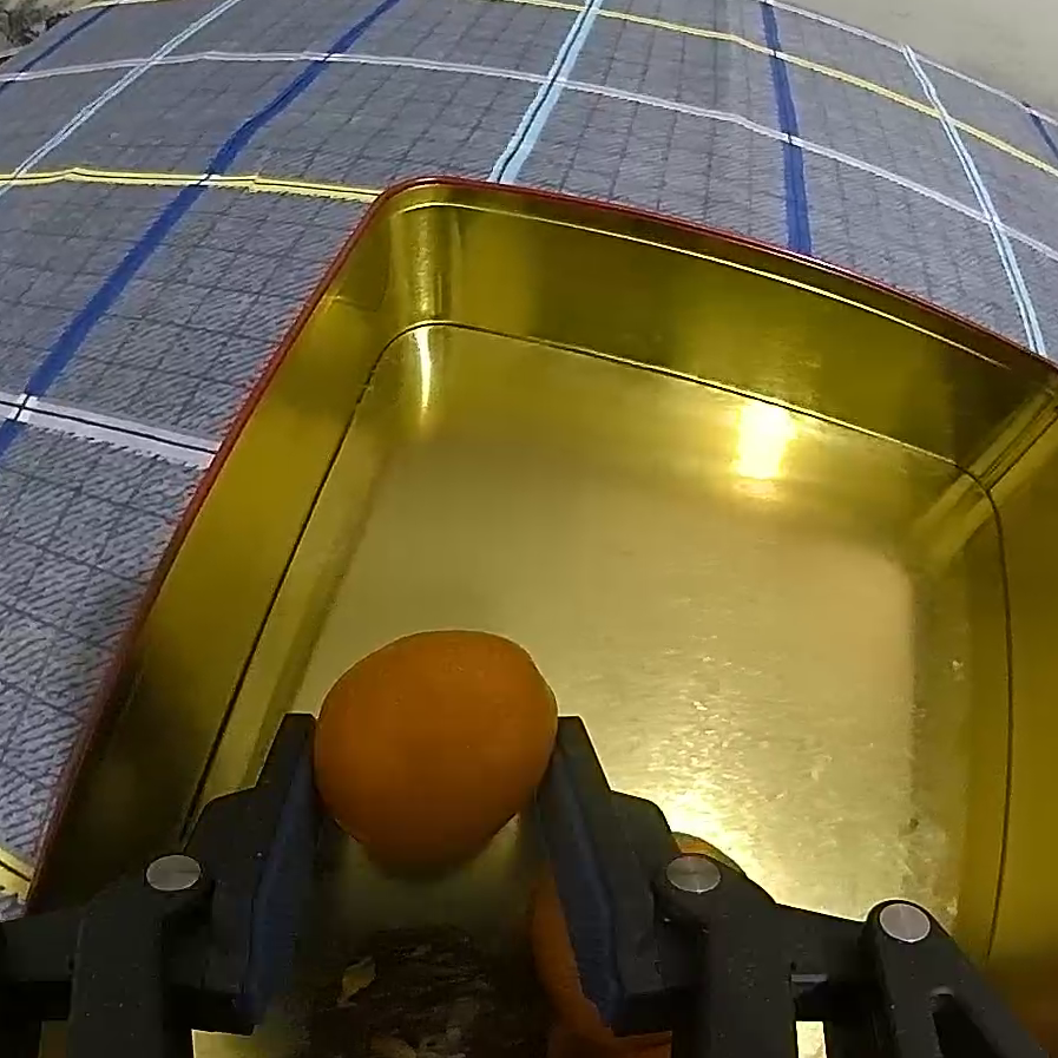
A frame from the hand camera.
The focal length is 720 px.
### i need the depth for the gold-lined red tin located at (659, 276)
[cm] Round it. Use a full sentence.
The camera is separated from the gold-lined red tin located at (659, 276) by 15 centimeters.

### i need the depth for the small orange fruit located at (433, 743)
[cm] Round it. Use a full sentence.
The camera is separated from the small orange fruit located at (433, 743) by 10 centimeters.

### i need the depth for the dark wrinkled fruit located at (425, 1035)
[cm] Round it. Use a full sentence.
The camera is separated from the dark wrinkled fruit located at (425, 1035) by 9 centimeters.

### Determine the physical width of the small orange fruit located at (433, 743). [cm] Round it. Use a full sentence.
The estimated width of the small orange fruit located at (433, 743) is 4 centimeters.

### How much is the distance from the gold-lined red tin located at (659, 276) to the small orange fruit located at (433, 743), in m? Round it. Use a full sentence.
The direct distance between the gold-lined red tin located at (659, 276) and the small orange fruit located at (433, 743) works out to 0.11 meters.

